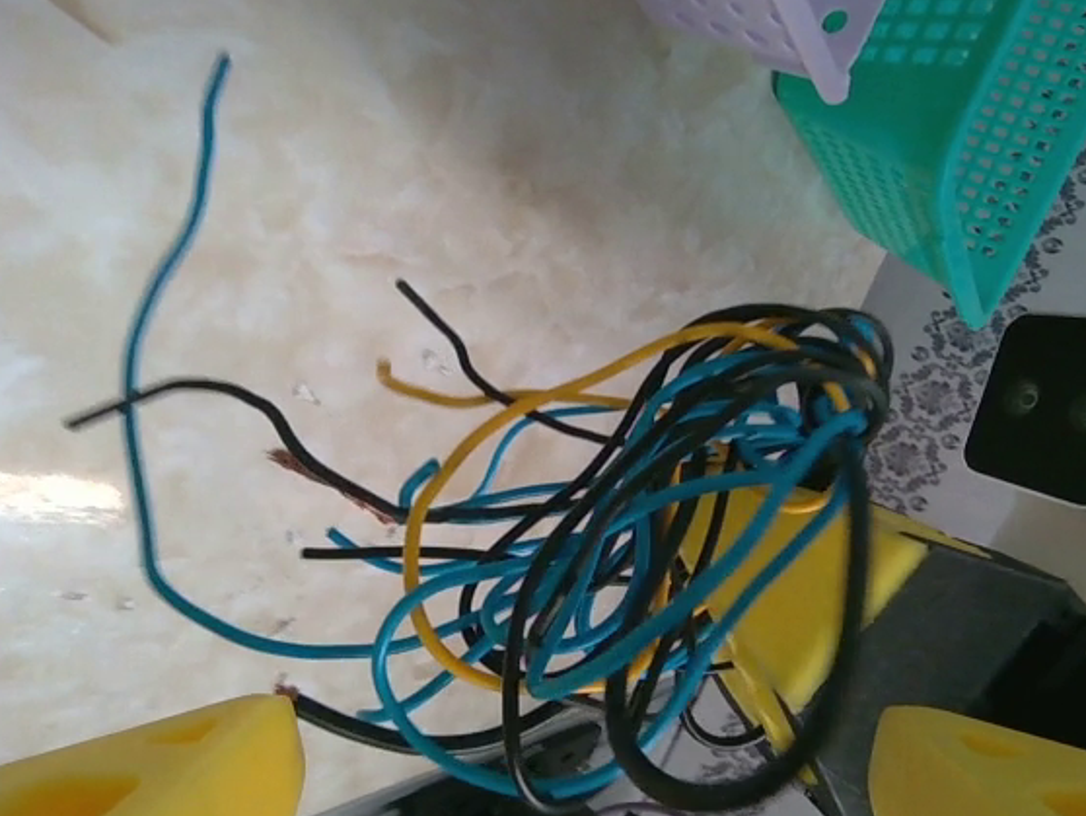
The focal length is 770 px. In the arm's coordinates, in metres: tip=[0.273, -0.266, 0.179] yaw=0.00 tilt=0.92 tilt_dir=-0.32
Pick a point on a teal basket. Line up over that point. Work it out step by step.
Teal basket: at (985, 82)
Where the gripper would land: (26, 314)
Offset right in the picture ≈ 0.301 m
Offset up in the picture ≈ 0.009 m
Picture right, in the arm's axes = (cos(yaw), sin(yaw)) = (cos(0.00), sin(0.00)) = (1.000, 0.000)
Picture up, in the arm's axes = (-sin(yaw), cos(yaw)) = (0.000, 1.000)
Move = offset right * picture right + offset up * picture up = 0.301 * (1.000, 0.000) + 0.009 * (0.000, 1.000) = (0.301, 0.009) m
Target = tip + move = (0.273, -0.266) + (0.301, 0.009) = (0.574, -0.257) m
Length of the move = sqrt(0.301^2 + 0.009^2) = 0.301 m
Lined up before moving (within 0.02 m)? 0.301 >= 0.02, so no
